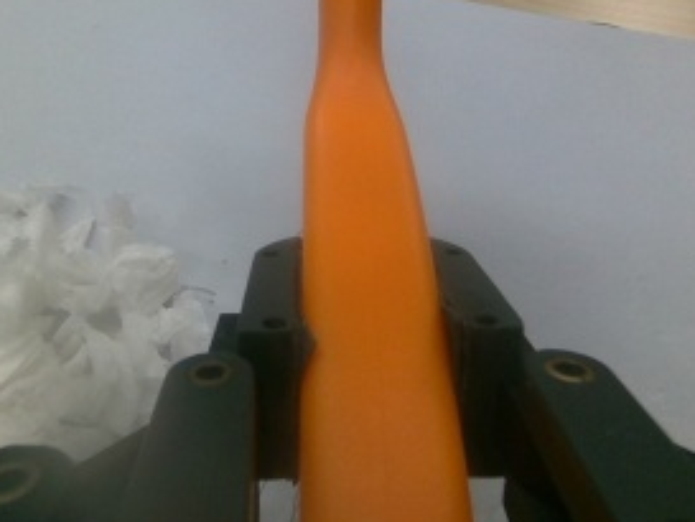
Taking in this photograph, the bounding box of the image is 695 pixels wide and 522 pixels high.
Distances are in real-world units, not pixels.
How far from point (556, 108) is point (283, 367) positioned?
0.201 m

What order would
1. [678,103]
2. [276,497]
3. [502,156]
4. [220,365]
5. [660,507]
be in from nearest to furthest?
[660,507], [220,365], [276,497], [502,156], [678,103]

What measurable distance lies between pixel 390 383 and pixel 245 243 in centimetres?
11.8

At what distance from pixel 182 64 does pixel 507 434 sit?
0.237m

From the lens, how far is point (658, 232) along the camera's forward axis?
0.192 metres

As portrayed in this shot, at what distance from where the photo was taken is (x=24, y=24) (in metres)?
0.285

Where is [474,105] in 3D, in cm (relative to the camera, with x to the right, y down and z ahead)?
(5.3, -6.6, 23.6)

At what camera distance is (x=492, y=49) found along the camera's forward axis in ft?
0.867

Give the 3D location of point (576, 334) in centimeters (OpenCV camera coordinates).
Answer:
(6.6, 2.1, 16.6)

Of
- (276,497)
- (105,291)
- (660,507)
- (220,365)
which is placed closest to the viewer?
(660,507)

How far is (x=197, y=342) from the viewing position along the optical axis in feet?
0.529

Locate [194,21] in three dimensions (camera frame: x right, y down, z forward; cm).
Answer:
(-8.0, -12.6, 28.3)

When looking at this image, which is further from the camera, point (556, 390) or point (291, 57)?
point (291, 57)

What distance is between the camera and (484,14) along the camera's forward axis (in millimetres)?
286

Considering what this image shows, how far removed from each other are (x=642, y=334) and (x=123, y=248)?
0.164 m

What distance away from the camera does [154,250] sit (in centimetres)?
18.3

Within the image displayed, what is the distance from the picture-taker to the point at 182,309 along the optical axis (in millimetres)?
169

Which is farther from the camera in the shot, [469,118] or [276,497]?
[469,118]

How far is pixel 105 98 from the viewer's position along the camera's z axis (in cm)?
24.0

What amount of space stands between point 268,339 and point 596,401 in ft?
0.136

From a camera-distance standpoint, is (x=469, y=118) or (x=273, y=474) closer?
(x=273, y=474)

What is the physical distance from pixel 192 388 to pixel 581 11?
1.117 feet

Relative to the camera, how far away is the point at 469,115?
0.231 m
